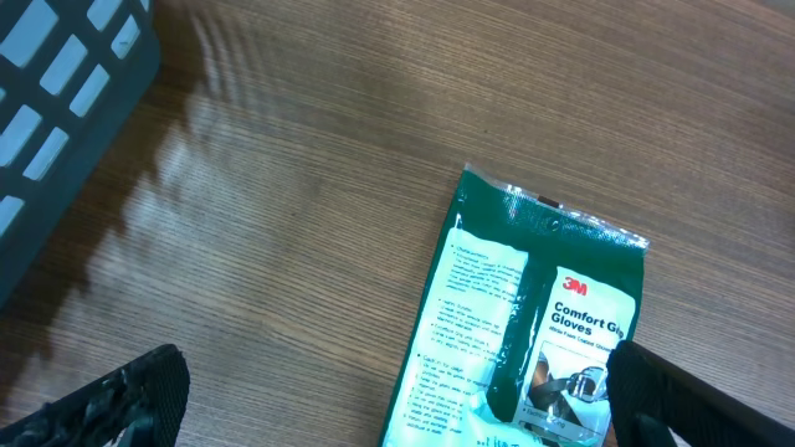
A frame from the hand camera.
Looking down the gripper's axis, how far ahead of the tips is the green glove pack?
0.120 m
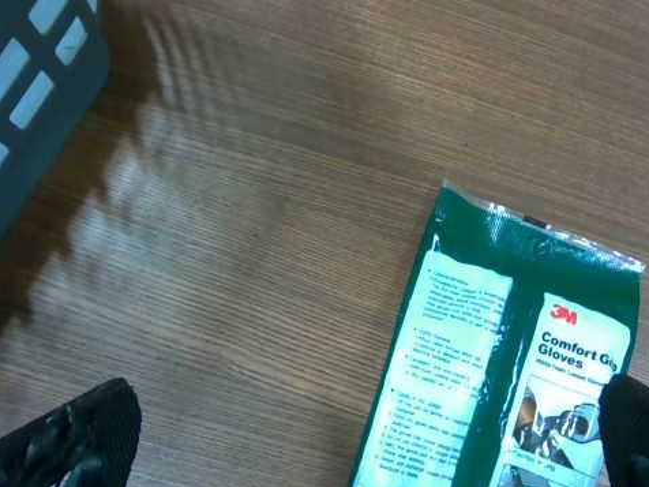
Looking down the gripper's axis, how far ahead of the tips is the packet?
0.122 m
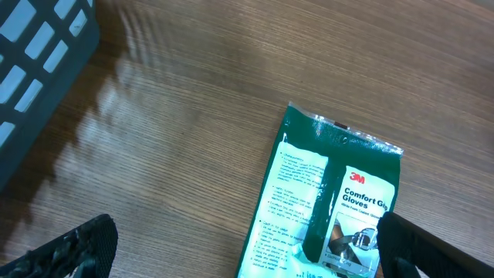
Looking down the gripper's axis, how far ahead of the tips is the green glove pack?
0.120 m
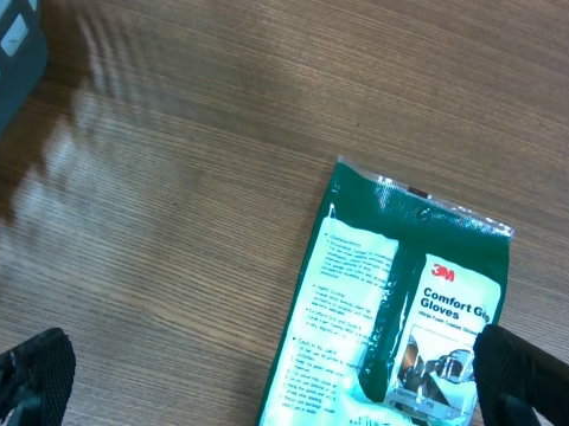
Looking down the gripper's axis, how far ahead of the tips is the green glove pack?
0.124 m
